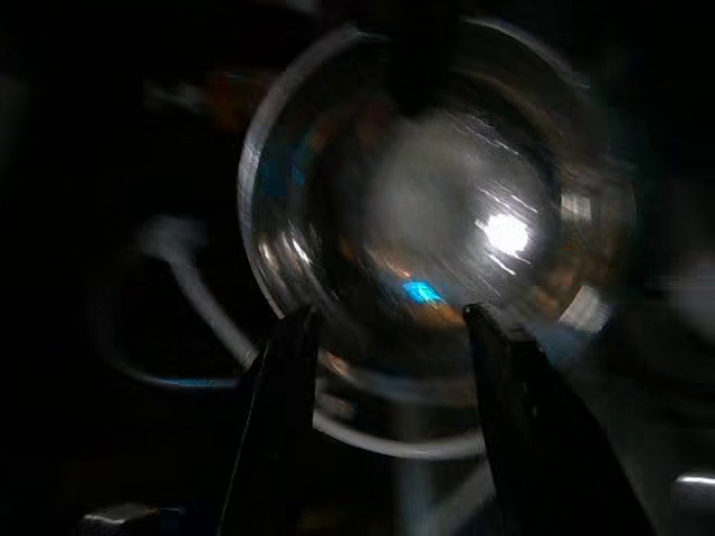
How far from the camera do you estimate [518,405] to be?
8.0 centimetres

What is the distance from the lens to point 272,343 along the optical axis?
0.311ft

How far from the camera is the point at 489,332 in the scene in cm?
9.6

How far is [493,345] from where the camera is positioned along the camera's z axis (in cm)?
9.3

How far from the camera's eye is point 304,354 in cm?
9.8

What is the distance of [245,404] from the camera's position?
7.5cm

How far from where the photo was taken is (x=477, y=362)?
101mm

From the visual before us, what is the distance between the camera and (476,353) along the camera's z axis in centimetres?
10.2
